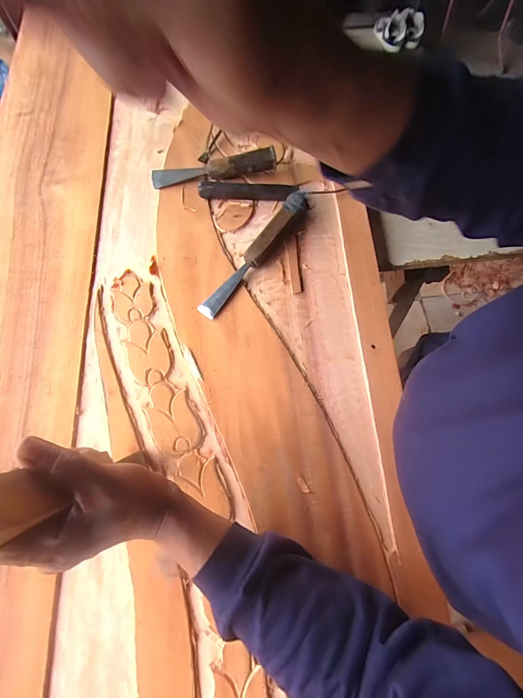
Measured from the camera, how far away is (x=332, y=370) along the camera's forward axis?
43.8 cm

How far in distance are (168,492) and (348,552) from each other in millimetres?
217

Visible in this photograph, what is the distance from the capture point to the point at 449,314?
57.77 inches

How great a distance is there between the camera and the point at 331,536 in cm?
37.9

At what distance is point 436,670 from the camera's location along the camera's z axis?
24.3 centimetres

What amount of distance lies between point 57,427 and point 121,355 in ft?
0.357

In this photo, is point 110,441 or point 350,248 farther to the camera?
point 350,248

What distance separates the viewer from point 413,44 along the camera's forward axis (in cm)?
152.9

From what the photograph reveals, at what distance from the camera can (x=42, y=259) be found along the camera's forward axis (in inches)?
17.84

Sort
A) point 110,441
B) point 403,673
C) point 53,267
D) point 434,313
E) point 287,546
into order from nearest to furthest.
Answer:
point 403,673
point 287,546
point 110,441
point 53,267
point 434,313

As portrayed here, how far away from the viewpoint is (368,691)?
0.250 m

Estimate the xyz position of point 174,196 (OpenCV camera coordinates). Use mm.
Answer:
(-132, -234, 495)

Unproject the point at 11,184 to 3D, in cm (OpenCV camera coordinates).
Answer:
(-37.7, -24.9, 48.5)

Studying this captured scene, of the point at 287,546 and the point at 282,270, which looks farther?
the point at 282,270

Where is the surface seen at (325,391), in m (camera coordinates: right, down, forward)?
(0.083, 0.054, 0.431)

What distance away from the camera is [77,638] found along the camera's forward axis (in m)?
0.348

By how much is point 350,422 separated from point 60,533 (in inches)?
12.38

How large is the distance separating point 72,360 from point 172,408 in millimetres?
144

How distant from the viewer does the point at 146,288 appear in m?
0.454

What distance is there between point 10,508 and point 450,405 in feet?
1.113

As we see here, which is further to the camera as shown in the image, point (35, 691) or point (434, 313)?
point (434, 313)

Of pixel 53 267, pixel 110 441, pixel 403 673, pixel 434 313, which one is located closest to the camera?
pixel 403 673

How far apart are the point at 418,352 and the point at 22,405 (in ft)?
1.816
